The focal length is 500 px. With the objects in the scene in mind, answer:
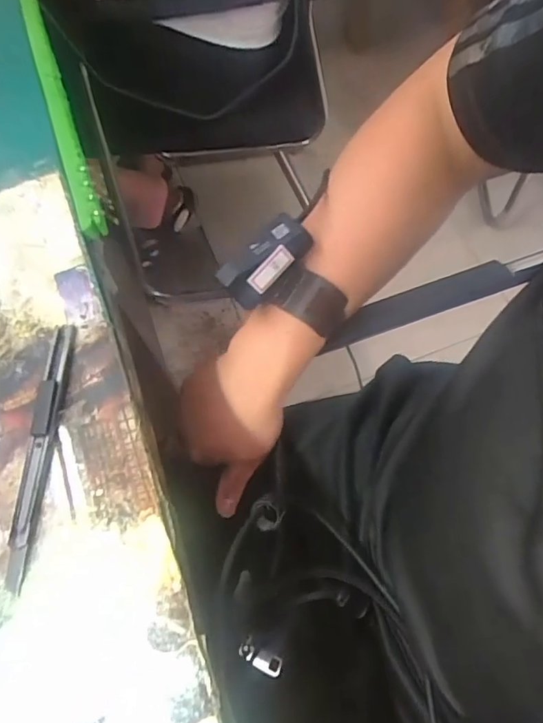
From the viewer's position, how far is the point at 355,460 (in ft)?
1.411

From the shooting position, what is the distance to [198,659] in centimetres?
21.5

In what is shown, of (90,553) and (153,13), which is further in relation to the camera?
(153,13)

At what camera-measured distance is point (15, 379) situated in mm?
303

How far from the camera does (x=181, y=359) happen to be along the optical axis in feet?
3.884

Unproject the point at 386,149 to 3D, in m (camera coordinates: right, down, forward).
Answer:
(0.083, -0.150, 0.371)

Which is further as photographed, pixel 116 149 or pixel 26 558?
pixel 116 149

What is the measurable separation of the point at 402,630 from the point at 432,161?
0.338m

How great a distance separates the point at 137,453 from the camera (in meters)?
0.270

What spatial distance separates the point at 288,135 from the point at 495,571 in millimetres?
980

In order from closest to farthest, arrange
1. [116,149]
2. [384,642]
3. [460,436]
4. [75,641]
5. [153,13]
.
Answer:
[75,641] → [460,436] → [384,642] → [153,13] → [116,149]

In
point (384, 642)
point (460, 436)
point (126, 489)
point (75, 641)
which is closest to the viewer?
point (75, 641)

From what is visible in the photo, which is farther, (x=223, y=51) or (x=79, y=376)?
(x=223, y=51)

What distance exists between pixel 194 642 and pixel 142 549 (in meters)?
0.050

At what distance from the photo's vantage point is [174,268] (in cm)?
129.8

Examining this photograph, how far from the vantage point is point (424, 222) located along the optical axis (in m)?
0.400

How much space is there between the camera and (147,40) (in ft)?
2.322

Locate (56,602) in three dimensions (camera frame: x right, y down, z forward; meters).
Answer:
(-0.102, 0.115, 0.236)

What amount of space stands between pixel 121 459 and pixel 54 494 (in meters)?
0.038

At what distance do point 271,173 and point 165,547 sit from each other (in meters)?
1.343

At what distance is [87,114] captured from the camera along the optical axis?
83.6 centimetres

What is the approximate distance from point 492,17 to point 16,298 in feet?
1.082

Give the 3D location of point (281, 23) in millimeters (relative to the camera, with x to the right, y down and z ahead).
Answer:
(16, -495, 787)
